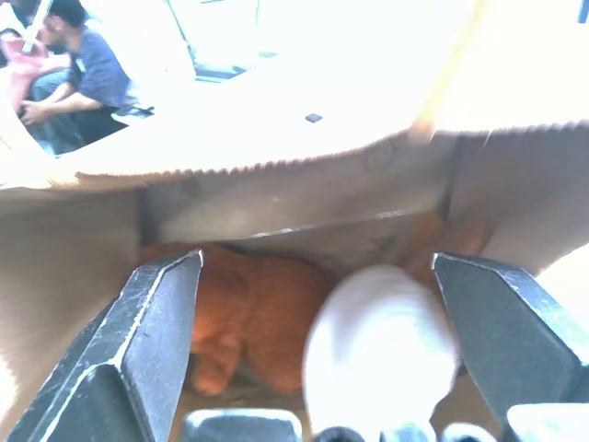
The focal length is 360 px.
The distance between the lens and the white plush toy at pixel x=382, y=354 is 123mm.
From where the picture was taken, the point at x=449, y=272 is about 101mm away.
Measured from the camera, the point at x=467, y=60 is 91mm away.
In this image, the depth of the point at x=132, y=364 is roughly 60mm.
The distance between the camera and the point at x=415, y=371 comes out to 118mm.
The point at x=562, y=349 sits 61mm from the camera.
Along the camera's viewing axis, the point at x=463, y=340 is 93mm out.
From the viewpoint of this photo, the point at x=174, y=377 is 78mm away.
